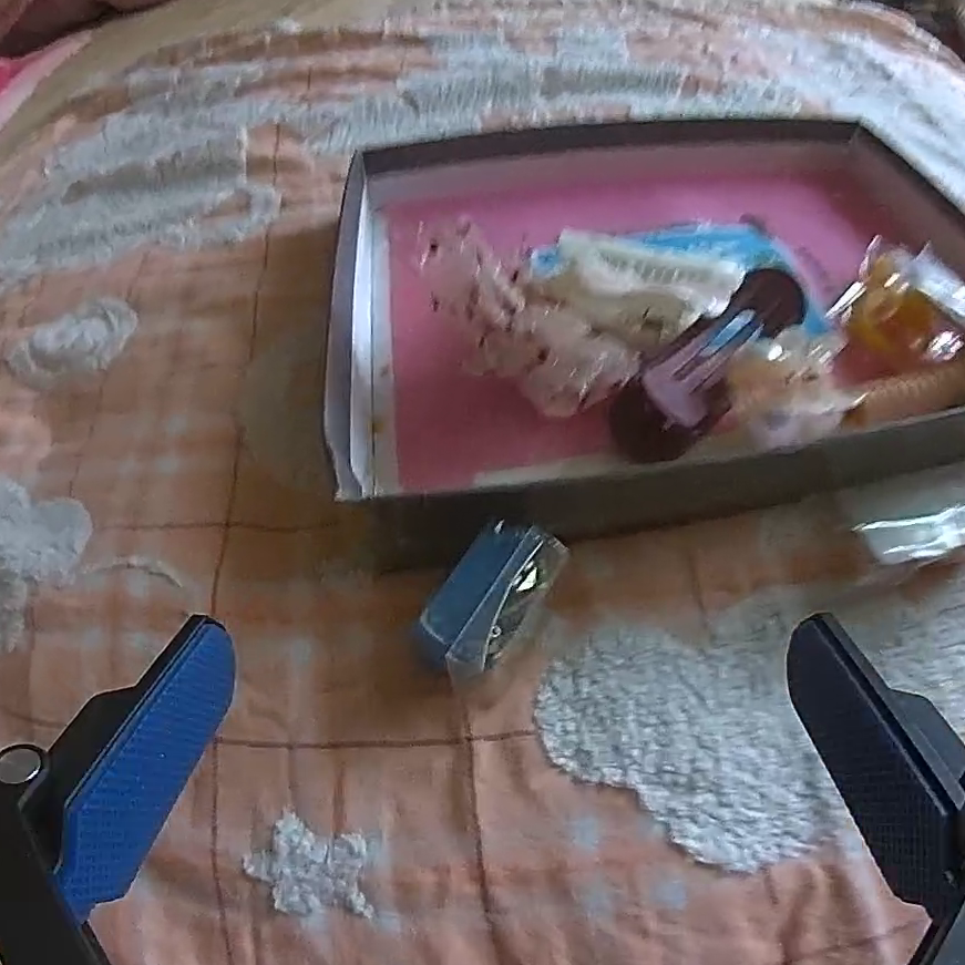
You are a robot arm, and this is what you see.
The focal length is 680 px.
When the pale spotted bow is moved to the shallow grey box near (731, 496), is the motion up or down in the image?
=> down
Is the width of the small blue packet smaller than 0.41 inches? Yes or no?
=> no
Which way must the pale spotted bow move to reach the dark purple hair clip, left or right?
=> right
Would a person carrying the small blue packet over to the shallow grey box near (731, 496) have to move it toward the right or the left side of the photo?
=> right
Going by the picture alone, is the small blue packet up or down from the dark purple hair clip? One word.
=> down
